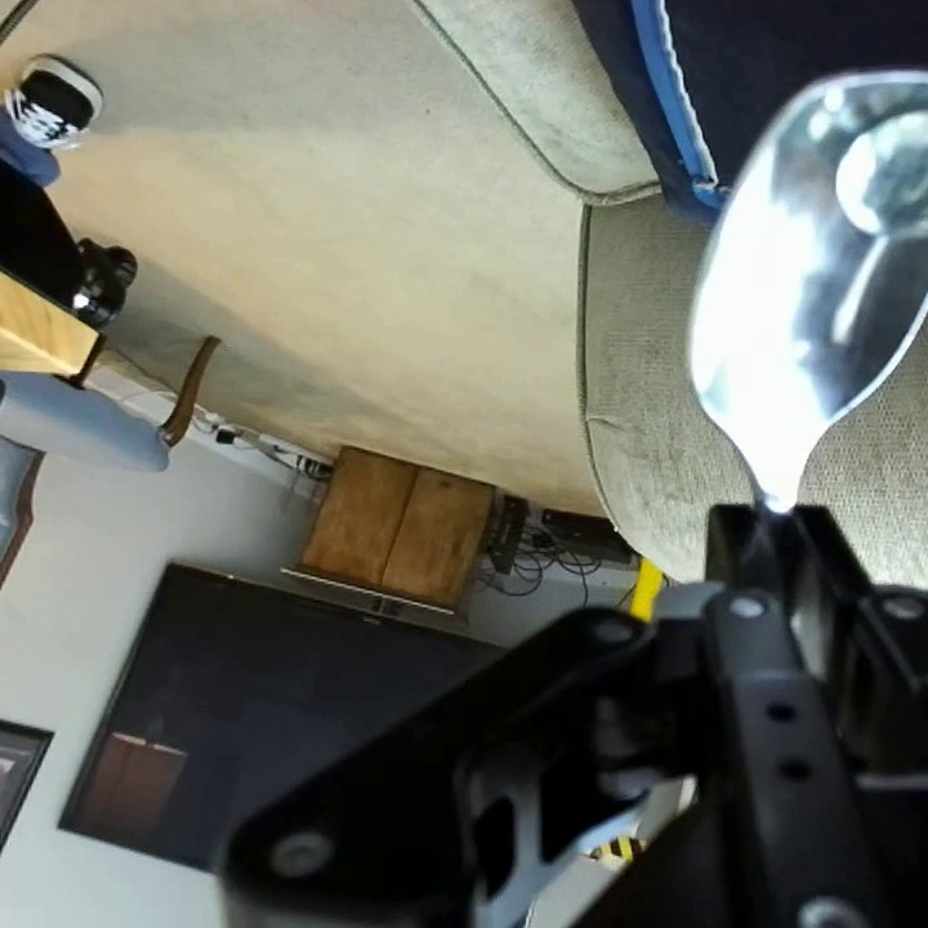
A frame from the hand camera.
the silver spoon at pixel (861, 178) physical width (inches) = 1.5
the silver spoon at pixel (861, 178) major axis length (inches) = 2.5
